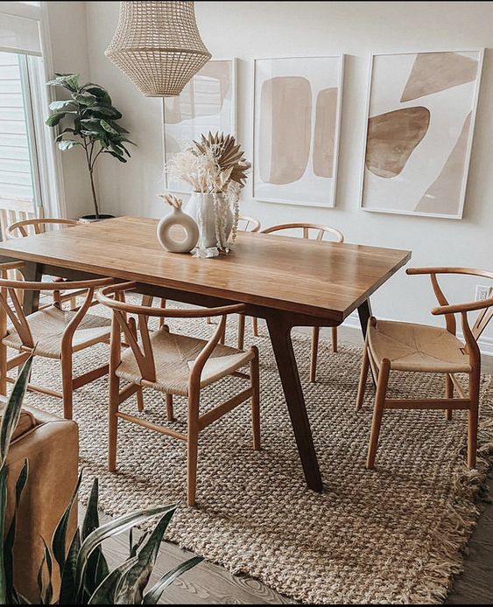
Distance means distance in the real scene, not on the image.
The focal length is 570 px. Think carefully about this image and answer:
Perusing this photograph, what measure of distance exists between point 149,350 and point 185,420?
26.0 inches

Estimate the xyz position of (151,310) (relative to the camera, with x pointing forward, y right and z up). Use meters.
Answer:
(1.85, -0.31, -0.02)

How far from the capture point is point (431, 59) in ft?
10.4

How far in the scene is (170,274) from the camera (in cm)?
227

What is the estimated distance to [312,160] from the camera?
12.1 ft

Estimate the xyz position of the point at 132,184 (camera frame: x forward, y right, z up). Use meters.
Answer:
(4.48, -0.90, 0.95)

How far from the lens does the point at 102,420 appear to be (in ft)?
8.46

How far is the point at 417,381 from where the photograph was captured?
299 cm

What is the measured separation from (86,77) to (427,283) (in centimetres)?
300

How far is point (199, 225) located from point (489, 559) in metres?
1.74

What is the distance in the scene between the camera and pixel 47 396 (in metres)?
2.84

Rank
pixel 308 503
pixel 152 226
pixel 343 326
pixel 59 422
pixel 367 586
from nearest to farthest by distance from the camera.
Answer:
pixel 59 422, pixel 367 586, pixel 308 503, pixel 152 226, pixel 343 326

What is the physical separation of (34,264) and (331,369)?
1.64 m

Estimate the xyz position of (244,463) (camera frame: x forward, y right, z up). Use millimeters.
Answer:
(2283, -7, -645)

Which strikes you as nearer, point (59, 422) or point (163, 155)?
point (59, 422)

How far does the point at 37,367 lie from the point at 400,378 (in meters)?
1.97

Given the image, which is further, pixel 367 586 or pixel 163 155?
pixel 163 155

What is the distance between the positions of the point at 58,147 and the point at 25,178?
13.5 inches

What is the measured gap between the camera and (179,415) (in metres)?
2.62

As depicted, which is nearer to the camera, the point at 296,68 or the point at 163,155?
the point at 296,68

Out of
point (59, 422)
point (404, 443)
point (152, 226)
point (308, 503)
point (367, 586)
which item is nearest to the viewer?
point (59, 422)

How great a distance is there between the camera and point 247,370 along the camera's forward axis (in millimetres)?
3279

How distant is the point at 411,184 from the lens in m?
3.42
